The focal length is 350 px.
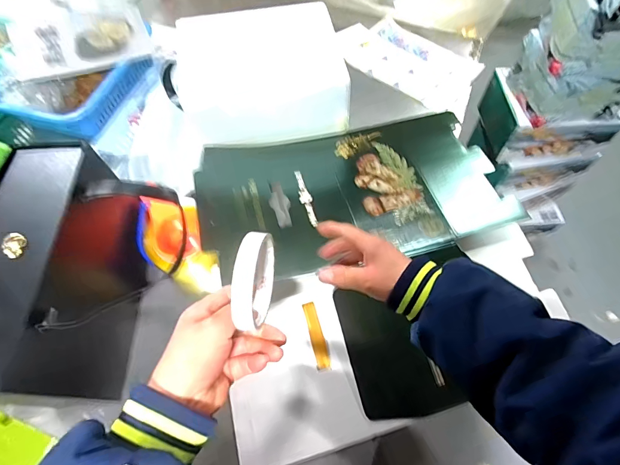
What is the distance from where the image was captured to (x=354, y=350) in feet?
1.72

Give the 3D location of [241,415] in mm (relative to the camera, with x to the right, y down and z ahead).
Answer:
(-93, 253, 499)

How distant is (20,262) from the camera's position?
16.25 inches

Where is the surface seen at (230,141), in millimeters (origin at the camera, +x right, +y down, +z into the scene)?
(-150, -174, 690)

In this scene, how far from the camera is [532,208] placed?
1279 mm

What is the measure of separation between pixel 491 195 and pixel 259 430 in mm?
561

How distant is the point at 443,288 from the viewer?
32.9 cm

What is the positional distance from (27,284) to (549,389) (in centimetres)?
51.5

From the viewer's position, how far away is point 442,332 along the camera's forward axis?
32.0 cm

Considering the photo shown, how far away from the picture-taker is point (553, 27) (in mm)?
753

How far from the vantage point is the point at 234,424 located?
0.49m

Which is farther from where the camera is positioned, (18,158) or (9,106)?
(9,106)

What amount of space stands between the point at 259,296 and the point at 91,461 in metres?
0.18

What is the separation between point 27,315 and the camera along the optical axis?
0.38 meters

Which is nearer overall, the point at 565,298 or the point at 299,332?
the point at 299,332

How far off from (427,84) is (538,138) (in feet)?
1.27

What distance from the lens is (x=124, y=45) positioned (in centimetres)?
76.7

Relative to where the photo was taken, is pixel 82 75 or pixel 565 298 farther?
pixel 565 298

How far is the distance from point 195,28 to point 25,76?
0.33 meters

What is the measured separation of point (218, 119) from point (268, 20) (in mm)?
219

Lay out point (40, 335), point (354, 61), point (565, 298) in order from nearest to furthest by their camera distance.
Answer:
point (40, 335) < point (354, 61) < point (565, 298)

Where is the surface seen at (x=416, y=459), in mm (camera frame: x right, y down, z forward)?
(343, 728, 1113)

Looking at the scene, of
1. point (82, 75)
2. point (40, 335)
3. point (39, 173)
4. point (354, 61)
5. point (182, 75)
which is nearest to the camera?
point (40, 335)
